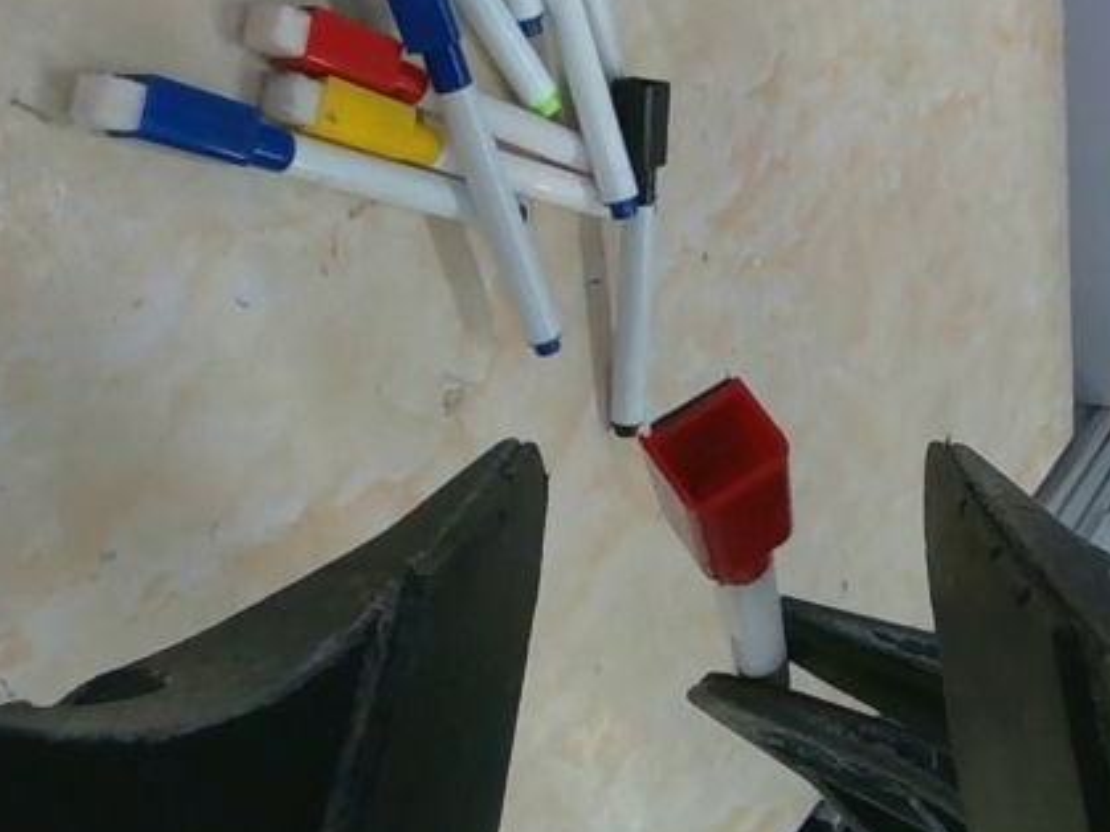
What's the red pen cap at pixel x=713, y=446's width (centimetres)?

Looks like 1.5 cm.

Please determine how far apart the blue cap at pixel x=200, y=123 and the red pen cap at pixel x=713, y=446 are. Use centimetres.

Best guess: 13.7 cm.

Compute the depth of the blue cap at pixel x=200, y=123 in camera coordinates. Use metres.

It's about 0.210 m away.

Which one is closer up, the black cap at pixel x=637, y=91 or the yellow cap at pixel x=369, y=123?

The yellow cap, by the look of it.

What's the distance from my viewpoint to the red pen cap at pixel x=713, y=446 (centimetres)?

Close to 12.6 cm.

